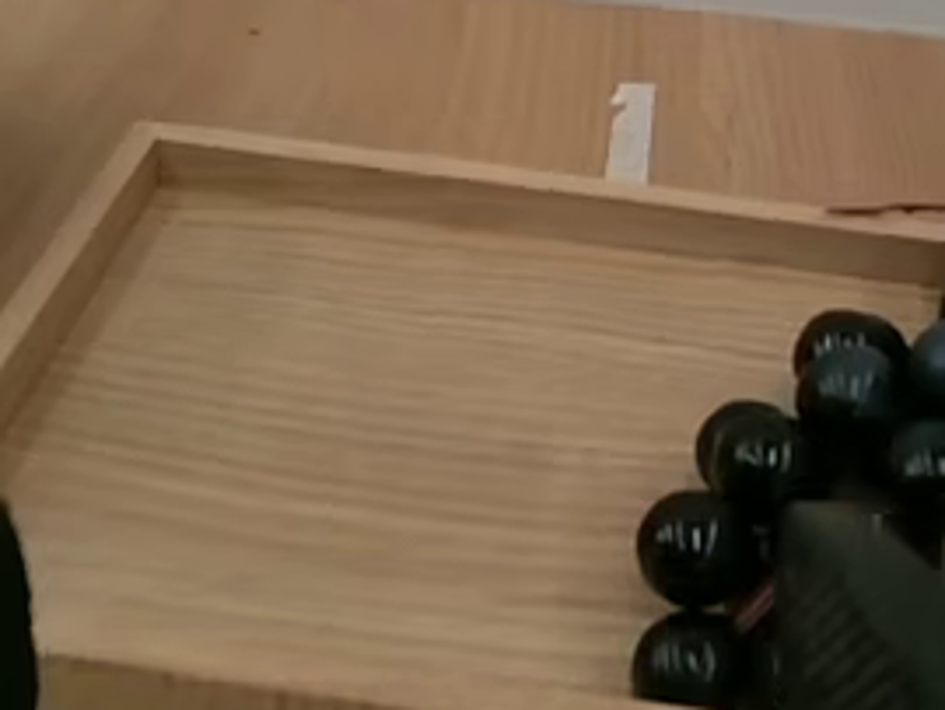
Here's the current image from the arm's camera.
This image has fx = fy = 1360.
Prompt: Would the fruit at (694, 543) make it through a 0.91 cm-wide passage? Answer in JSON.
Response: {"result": false}

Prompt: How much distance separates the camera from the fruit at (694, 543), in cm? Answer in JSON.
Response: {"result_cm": 23.9}

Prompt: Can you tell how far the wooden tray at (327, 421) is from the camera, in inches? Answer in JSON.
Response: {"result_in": 11.7}

